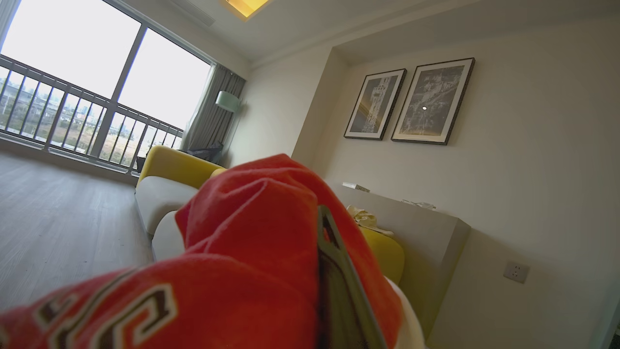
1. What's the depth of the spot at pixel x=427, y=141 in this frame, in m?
1.587 m
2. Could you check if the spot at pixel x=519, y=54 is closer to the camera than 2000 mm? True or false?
True
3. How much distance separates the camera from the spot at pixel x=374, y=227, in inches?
49.0 in
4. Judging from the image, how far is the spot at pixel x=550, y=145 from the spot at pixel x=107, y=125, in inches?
159.9 in
